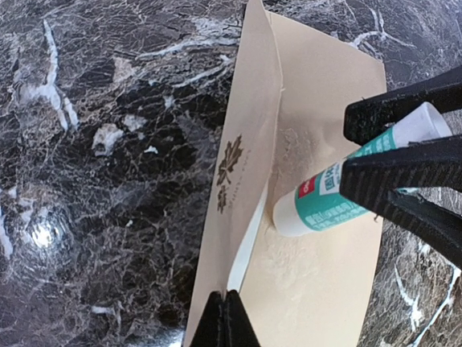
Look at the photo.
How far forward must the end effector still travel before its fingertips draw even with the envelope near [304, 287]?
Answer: About 0.028 m
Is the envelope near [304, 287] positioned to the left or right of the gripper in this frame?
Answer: Right
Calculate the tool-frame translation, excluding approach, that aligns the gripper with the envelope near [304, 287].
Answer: Right by 0.043 m, down by 0.029 m
